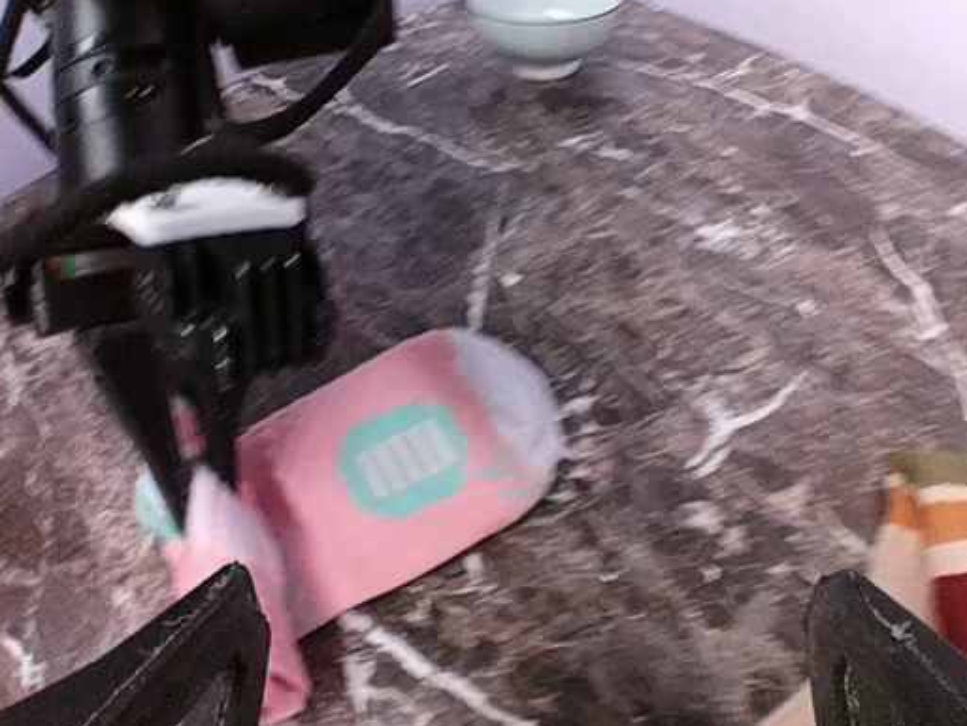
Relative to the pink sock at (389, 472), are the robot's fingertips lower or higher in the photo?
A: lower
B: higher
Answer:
A
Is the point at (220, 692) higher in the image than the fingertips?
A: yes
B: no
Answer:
B
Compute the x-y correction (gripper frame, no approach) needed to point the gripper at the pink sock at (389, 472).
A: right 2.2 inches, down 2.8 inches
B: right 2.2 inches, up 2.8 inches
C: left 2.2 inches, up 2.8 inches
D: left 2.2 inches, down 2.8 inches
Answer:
D
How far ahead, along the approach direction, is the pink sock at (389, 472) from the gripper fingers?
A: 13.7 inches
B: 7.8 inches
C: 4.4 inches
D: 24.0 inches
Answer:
C
